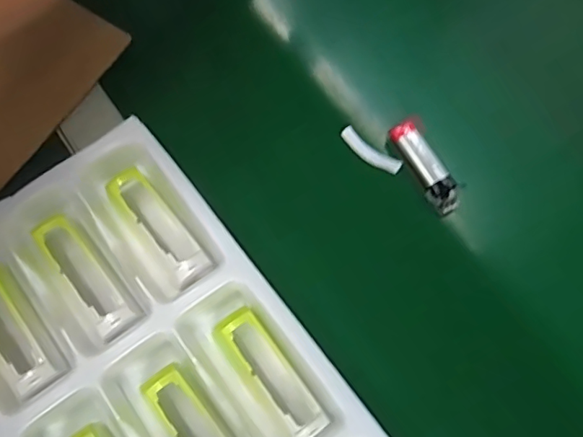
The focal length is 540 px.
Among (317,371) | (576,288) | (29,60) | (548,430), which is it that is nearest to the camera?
(317,371)

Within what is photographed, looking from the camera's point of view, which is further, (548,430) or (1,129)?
(548,430)

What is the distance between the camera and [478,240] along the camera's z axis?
1.830 feet

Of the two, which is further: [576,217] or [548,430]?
[576,217]

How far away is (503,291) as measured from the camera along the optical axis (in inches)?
20.94

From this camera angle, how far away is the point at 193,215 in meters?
0.331

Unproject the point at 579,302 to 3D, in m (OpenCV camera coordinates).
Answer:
(0.257, 0.075, 0.500)

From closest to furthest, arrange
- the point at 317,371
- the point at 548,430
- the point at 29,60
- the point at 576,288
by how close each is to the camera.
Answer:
the point at 317,371, the point at 29,60, the point at 548,430, the point at 576,288

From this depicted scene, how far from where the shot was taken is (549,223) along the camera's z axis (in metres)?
0.539

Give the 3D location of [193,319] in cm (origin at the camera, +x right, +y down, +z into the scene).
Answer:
(-5.9, 6.1, 32.3)

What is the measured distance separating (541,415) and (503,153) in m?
0.258

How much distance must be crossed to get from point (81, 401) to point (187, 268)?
0.096 m

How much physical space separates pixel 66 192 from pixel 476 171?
0.416 meters

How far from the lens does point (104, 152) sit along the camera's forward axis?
33.7 centimetres

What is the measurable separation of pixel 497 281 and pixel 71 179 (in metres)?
0.405

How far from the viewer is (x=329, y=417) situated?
0.302 metres

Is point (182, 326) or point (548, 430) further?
point (548, 430)

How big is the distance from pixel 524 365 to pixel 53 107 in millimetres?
440

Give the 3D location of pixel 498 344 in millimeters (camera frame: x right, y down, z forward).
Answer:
(190, 116, 509)

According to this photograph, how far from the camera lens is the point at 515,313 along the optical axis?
51.9 centimetres

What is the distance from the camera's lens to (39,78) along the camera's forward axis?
35.1cm

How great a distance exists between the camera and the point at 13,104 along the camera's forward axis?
0.347 m

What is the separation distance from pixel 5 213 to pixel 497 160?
46.6cm
